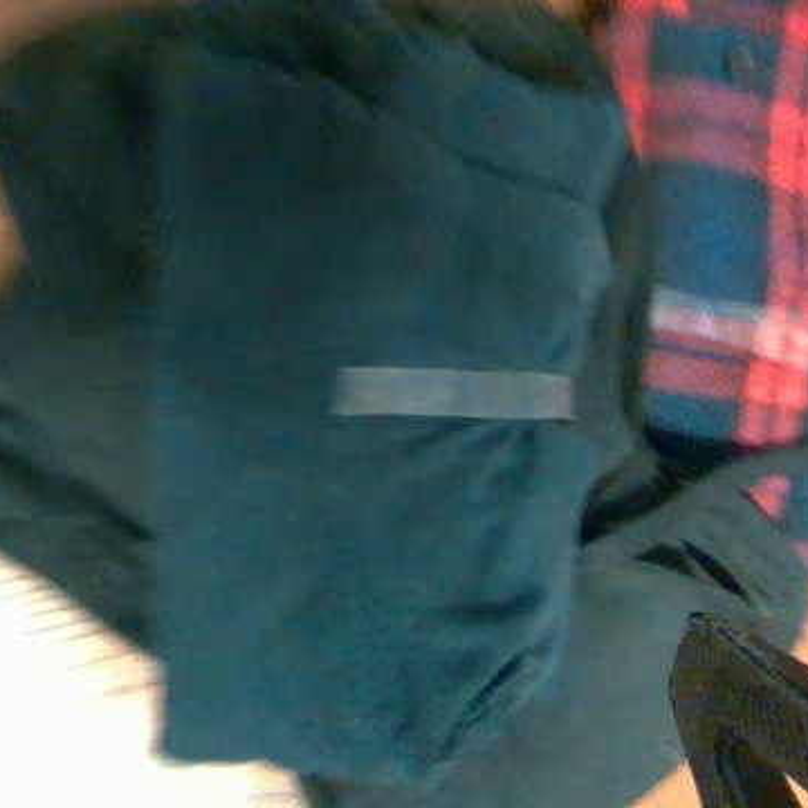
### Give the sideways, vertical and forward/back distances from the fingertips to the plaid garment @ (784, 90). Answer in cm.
17.4 cm to the right, 6.5 cm up, 22.2 cm forward

